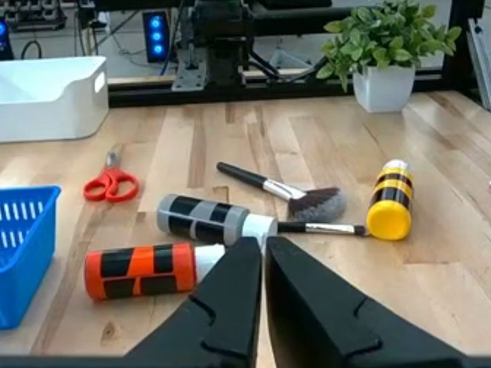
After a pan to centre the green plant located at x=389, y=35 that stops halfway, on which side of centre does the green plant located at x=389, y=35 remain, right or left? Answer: right
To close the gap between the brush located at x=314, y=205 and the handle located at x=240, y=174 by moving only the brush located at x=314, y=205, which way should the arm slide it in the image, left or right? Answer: left
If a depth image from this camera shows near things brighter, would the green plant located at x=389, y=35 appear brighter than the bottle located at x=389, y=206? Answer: no
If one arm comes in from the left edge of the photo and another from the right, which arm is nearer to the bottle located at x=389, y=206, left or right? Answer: right
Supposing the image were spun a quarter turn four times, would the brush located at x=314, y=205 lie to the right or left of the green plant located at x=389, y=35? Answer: left
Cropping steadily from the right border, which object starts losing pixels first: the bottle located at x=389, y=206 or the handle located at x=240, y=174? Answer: the bottle
